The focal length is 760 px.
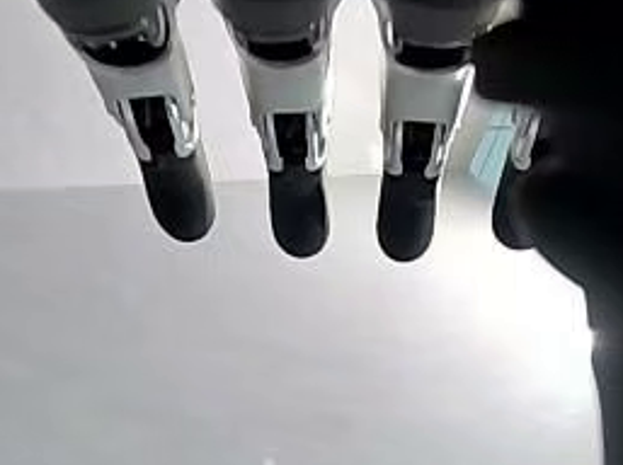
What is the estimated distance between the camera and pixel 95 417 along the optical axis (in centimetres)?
93.8

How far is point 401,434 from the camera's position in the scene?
1.093 metres

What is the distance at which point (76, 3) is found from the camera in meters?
0.091

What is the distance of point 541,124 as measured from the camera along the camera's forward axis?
6.7cm

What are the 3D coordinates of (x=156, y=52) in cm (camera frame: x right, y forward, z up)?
(-2.4, 13.2, 2.7)

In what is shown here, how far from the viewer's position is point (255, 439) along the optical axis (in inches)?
39.14

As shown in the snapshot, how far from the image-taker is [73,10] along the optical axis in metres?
0.095

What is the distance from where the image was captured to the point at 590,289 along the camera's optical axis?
0.068m

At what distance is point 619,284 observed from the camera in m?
0.065

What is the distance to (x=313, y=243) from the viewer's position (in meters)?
0.206
